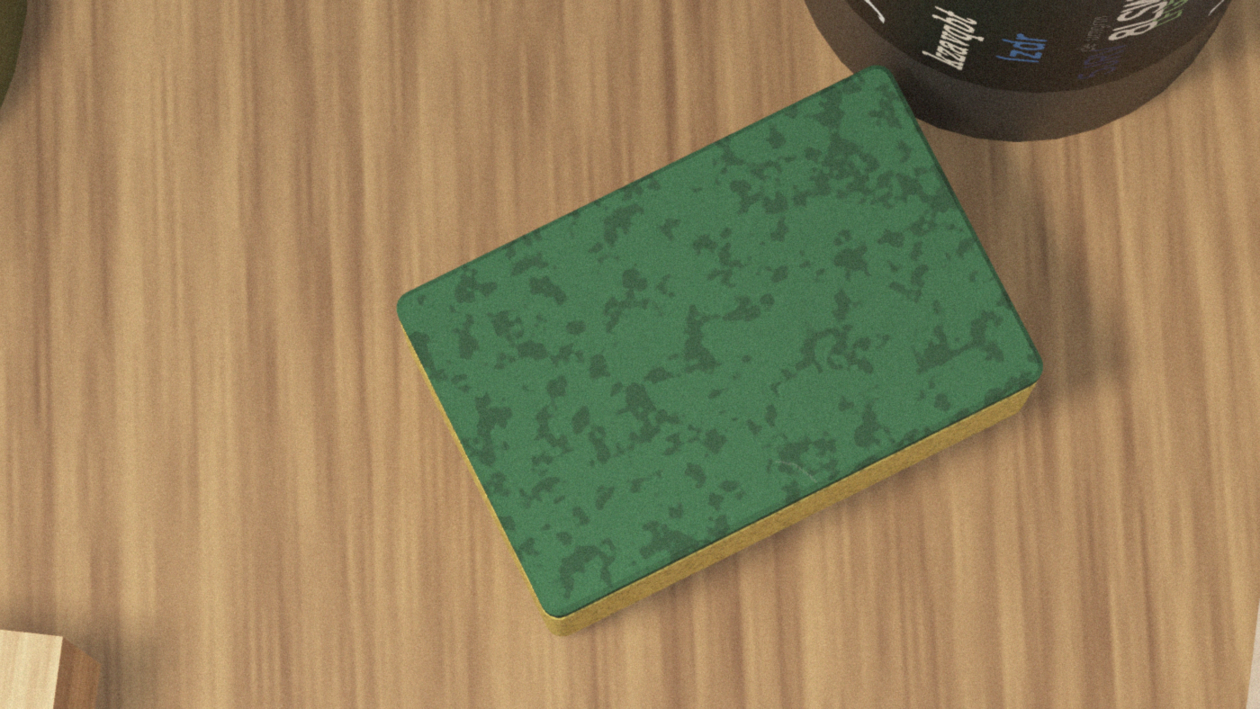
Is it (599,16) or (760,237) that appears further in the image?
(599,16)

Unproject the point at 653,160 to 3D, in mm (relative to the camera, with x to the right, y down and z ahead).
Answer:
(5, -37, 766)

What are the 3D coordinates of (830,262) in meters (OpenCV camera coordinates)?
(0.036, -0.017, 0.722)

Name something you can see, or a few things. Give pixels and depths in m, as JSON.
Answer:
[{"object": "sponge", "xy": [720, 349], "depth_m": 0.720}]

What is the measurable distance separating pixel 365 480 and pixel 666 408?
69 millimetres

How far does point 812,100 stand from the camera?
2.387 ft

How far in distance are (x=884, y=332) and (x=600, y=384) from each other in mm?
52

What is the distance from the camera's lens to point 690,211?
72.4 cm

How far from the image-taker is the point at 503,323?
0.72 meters

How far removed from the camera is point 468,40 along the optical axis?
770 millimetres

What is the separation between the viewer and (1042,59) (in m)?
0.70

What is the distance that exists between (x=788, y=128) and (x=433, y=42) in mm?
82

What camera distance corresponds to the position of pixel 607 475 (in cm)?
71.6

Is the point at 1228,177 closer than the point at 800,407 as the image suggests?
No

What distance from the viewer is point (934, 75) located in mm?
732

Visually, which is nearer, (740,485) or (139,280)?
(740,485)

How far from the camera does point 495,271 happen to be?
0.72 metres

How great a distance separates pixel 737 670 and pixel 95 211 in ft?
0.49
